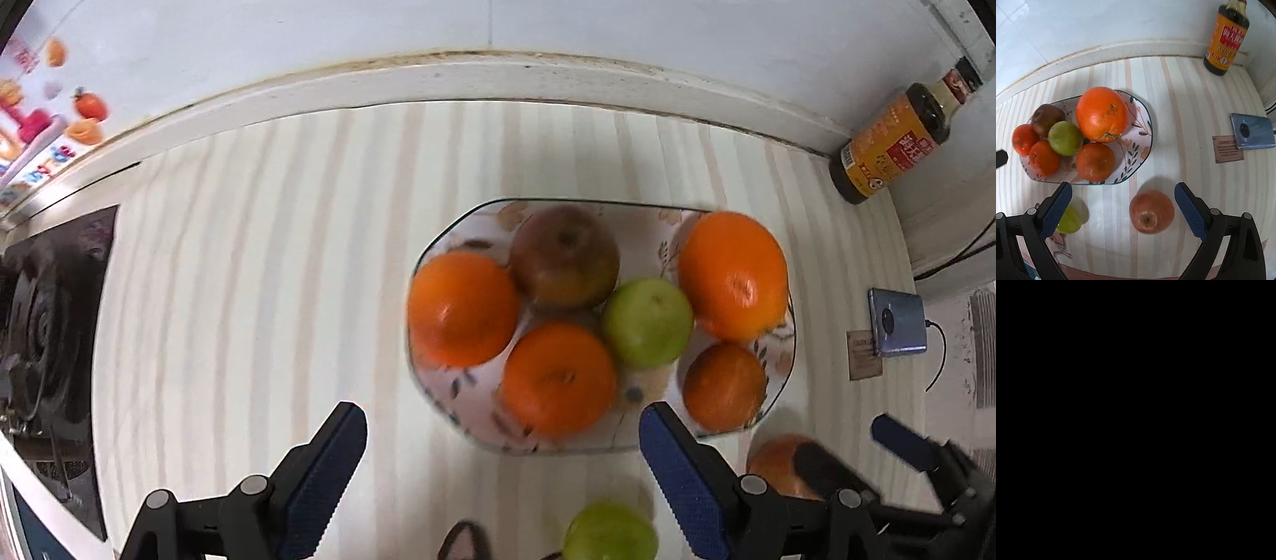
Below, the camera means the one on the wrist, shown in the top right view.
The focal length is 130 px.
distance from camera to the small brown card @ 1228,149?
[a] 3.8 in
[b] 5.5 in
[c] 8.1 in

c

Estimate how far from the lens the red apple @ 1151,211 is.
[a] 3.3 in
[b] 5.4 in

b

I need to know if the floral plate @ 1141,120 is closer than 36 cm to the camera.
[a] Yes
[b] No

a

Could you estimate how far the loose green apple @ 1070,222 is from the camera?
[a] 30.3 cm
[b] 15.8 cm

b

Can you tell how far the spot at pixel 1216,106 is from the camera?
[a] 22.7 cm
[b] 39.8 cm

a

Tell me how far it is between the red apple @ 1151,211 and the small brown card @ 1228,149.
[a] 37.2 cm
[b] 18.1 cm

b

